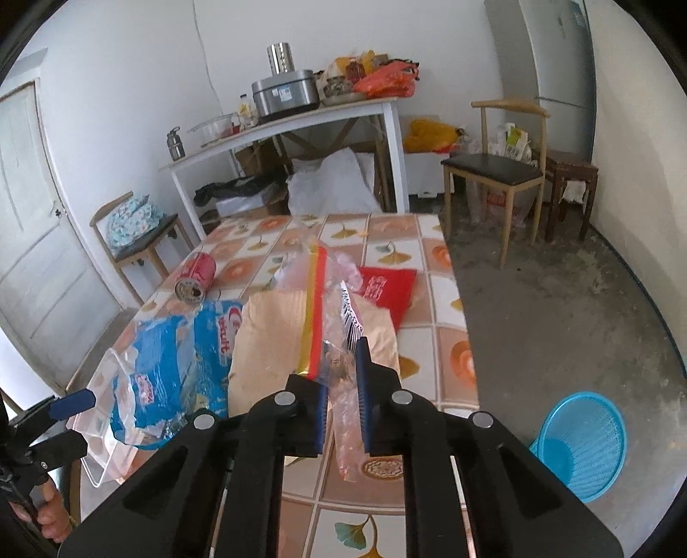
* **true distance the spot at (x=144, y=251) to the spot at (x=519, y=217):** 204 cm
* **camera-to-spot at (x=411, y=245) distance:** 42 cm
* **the spot at (x=532, y=361) z-depth:** 65 cm
* **the spot at (x=510, y=131) depth from viewpoint:** 136 cm
* **farther target (the spot at (x=511, y=396), the spot at (x=396, y=86)):** The spot at (x=396, y=86)
* **the spot at (x=144, y=251) depth estimate:** 108 cm
* **sensor-to-spot at (x=519, y=217) distance:** 121 cm
